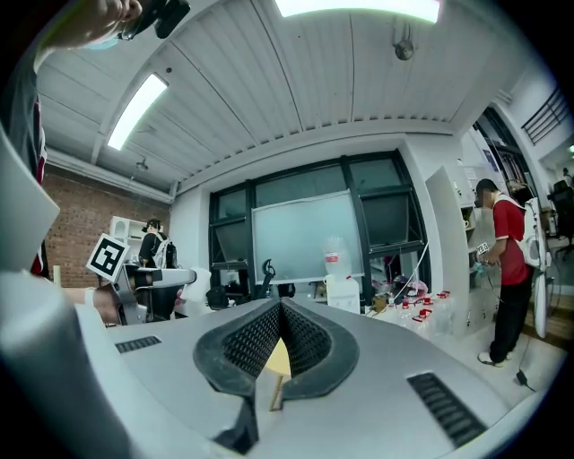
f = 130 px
Along the camera's viewing axis, the surface at (x=383, y=213) is 1.7 meters out.
When the surface at (x=160, y=210) and the surface at (x=252, y=280) are compared by camera distance, the farther is the surface at (x=160, y=210).
In this image, the depth of the surface at (x=216, y=276) is roughly 2.4 meters.
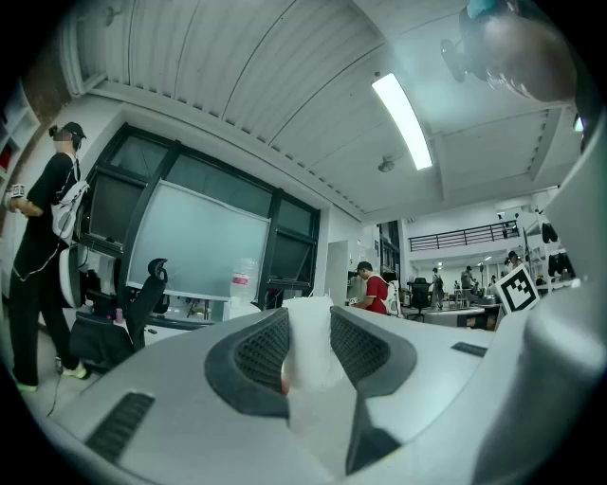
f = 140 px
Along the camera's viewing axis, the surface at (x=290, y=139) is 1.6 meters out.
When the surface at (x=291, y=206) and the surface at (x=353, y=217) are compared by camera distance, the farther is the surface at (x=353, y=217).
In this image, the depth of the surface at (x=417, y=260) is roughly 7.0 meters.
